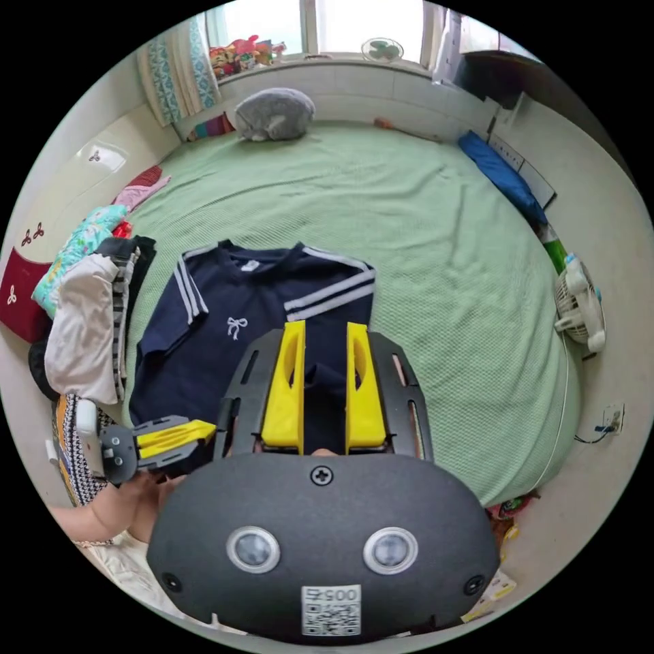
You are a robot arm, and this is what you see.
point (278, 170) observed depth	47 centimetres.
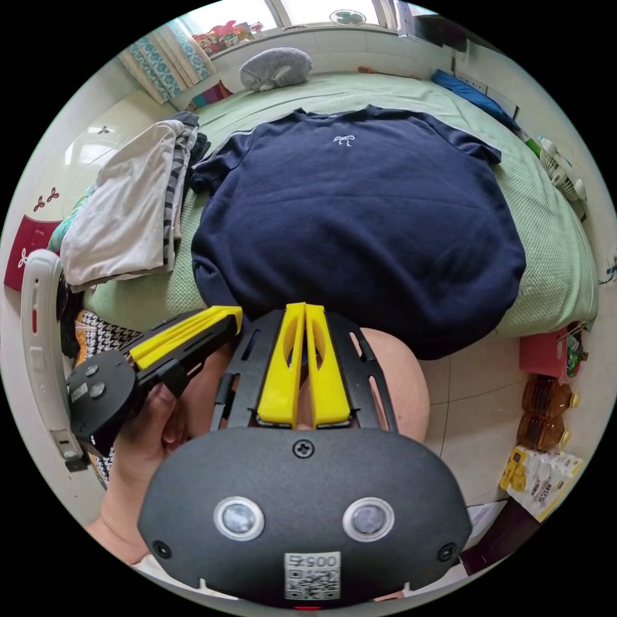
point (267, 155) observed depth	25 centimetres.
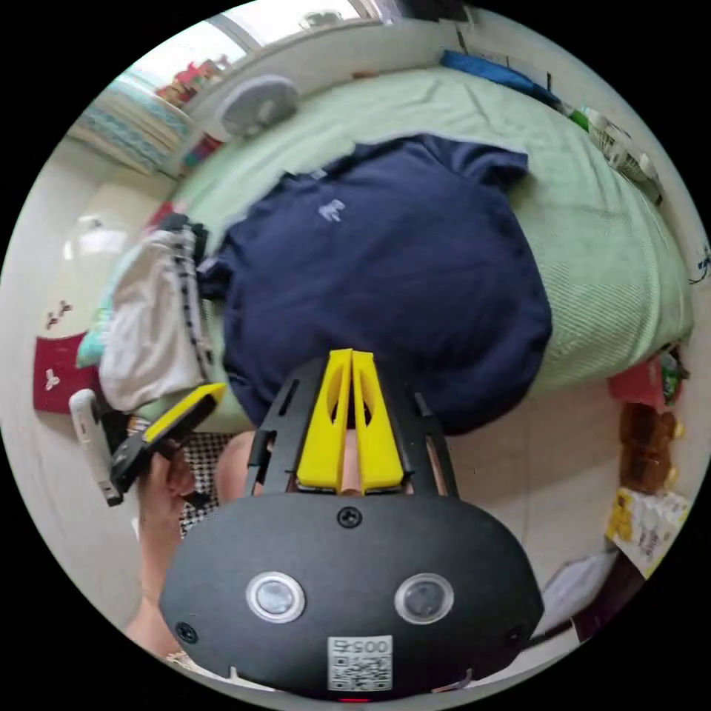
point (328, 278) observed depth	26 centimetres.
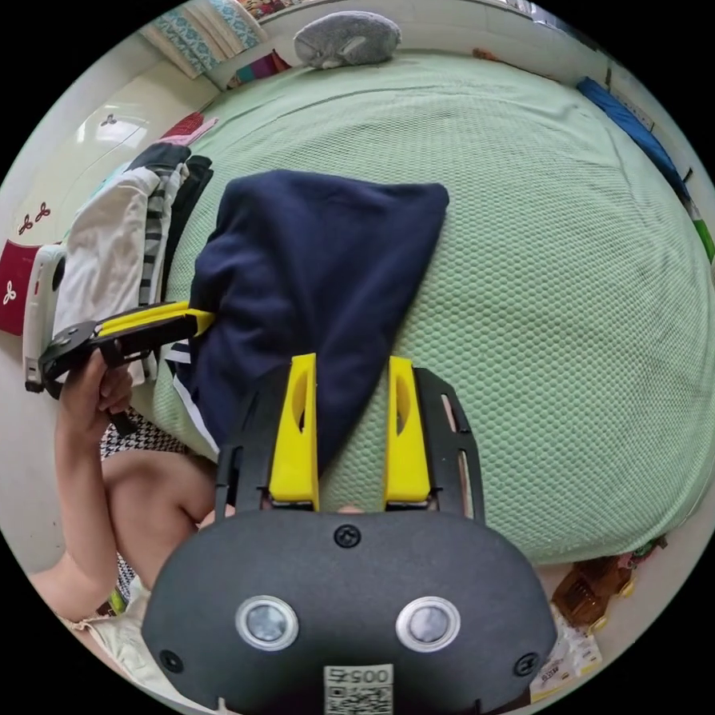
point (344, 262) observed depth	18 centimetres.
